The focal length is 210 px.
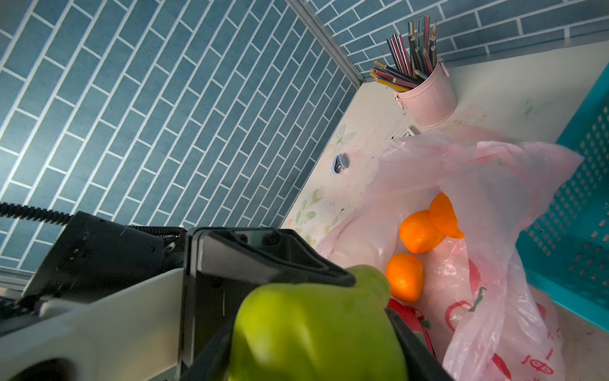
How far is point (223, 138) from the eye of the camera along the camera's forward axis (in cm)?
69.2

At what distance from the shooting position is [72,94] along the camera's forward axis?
19.96 inches

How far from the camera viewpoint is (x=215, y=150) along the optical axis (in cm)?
69.0

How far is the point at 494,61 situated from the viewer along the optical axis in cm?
45.5

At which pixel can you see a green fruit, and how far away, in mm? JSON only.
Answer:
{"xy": [316, 329], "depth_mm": 66}

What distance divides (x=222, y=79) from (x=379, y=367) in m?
0.750

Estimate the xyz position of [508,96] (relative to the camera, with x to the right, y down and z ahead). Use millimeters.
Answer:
(377, -185, 407)

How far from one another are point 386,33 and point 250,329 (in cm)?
75.4

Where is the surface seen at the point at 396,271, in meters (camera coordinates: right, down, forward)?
(0.145, 0.113, 0.361)

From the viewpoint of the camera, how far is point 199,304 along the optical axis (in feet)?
0.386

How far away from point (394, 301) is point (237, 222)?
1.989 ft

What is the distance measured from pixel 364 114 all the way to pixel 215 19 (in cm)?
50.2

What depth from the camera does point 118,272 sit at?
0.501 ft

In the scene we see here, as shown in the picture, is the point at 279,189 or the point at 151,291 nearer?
the point at 151,291

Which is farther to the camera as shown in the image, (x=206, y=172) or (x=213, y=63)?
(x=206, y=172)

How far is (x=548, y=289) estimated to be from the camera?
205 mm

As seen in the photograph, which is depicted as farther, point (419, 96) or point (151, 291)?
point (419, 96)

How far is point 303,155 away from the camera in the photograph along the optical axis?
0.846 meters
